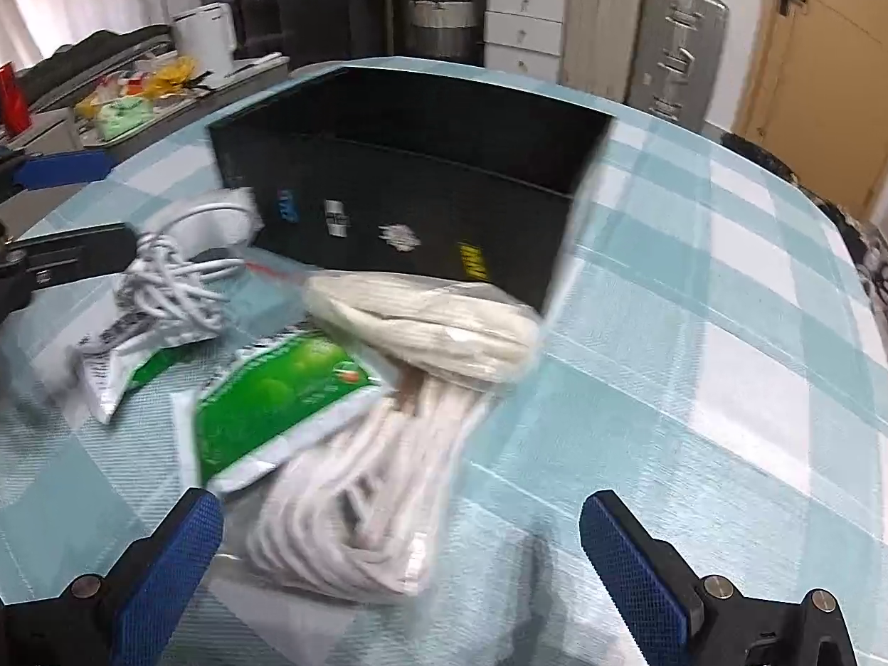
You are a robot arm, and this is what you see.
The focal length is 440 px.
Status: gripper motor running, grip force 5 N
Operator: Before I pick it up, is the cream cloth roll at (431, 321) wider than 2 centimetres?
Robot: yes
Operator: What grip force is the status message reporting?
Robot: 5 N
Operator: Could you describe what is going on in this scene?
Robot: A gripper with blue-lined fingers is over a table where an open black box sits beside bundled white cords, a cream bundle in clear plastic and green-and-white packets. Another gripper reaches in from the left near a coiled white cable. Behind the table are white drawers, a silver case and a wooden door.
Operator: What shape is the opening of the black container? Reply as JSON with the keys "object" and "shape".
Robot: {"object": "black container", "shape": "rectangular"}
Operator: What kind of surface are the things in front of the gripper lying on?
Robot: They are on a table covered with a teal and white checked cloth.
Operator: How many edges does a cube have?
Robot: 12 edges
